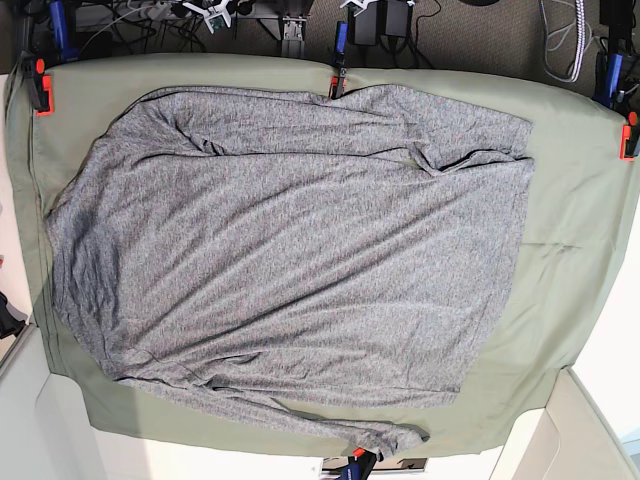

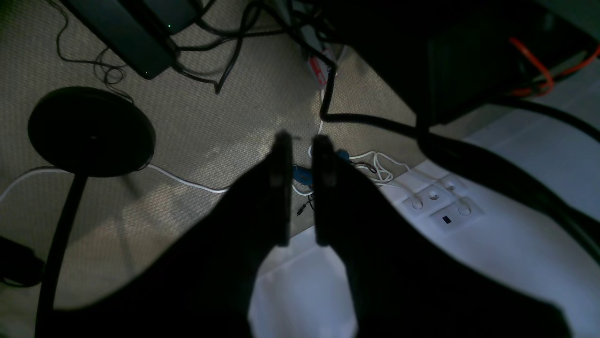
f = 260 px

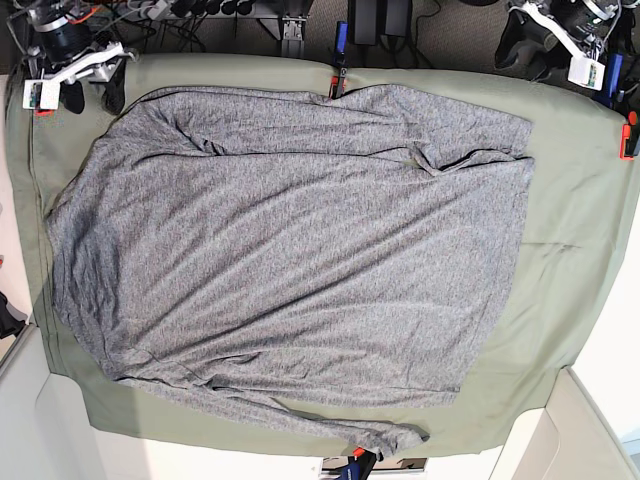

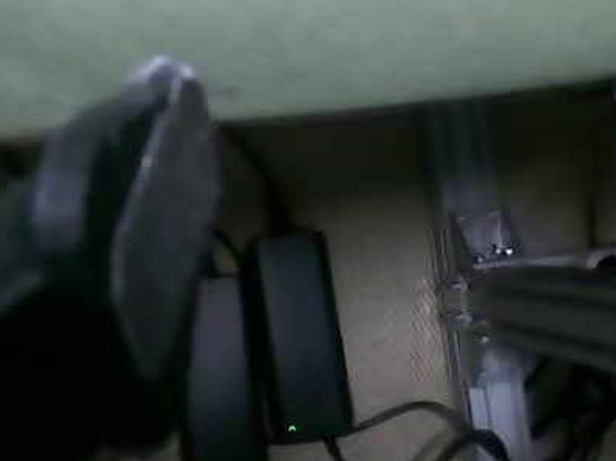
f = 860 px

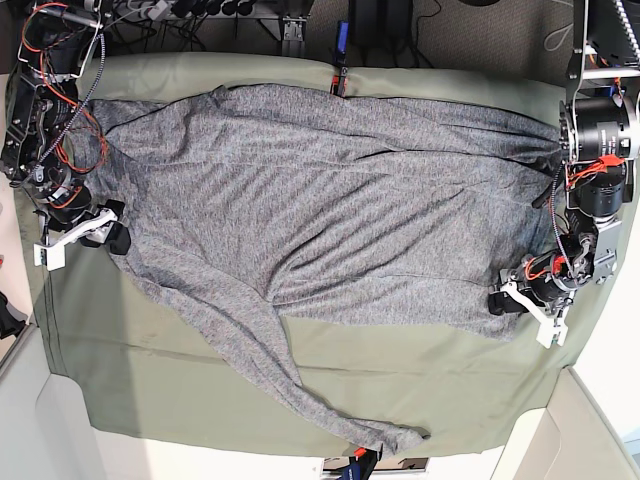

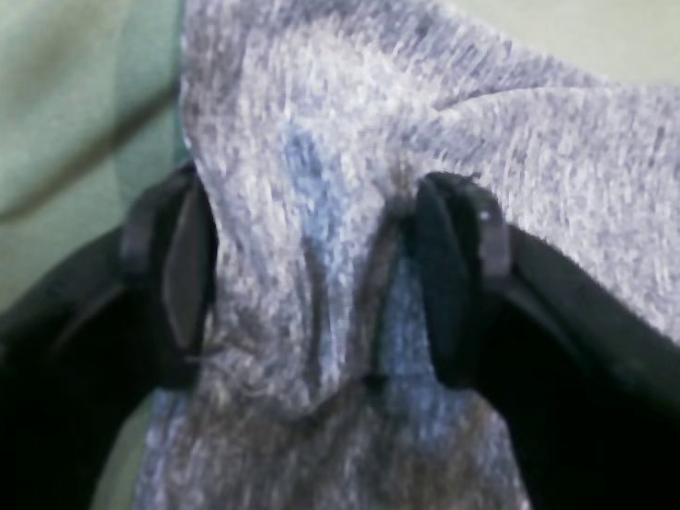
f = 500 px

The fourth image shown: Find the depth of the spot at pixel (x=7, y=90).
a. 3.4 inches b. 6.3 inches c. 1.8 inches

b. 6.3 inches

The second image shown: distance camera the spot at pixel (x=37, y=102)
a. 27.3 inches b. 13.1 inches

b. 13.1 inches

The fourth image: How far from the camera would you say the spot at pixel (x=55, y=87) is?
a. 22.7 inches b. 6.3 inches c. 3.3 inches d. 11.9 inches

b. 6.3 inches

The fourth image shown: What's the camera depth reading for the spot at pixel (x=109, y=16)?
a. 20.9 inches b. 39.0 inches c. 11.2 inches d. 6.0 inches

d. 6.0 inches

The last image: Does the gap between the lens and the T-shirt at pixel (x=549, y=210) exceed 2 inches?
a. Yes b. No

a. Yes

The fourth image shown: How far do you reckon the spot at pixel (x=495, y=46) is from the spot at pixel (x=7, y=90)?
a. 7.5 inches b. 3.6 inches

b. 3.6 inches

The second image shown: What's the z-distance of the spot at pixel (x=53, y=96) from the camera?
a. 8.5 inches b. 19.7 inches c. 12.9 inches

c. 12.9 inches

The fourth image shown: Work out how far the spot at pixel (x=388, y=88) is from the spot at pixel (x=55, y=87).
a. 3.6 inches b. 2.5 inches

b. 2.5 inches

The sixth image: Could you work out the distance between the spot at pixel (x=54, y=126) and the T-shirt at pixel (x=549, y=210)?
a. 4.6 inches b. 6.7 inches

a. 4.6 inches

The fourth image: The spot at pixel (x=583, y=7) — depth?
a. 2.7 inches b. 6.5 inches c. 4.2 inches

b. 6.5 inches

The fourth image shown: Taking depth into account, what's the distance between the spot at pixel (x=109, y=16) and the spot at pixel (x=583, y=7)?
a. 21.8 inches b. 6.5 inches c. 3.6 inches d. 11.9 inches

c. 3.6 inches

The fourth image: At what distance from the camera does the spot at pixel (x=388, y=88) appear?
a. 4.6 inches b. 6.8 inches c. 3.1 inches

b. 6.8 inches

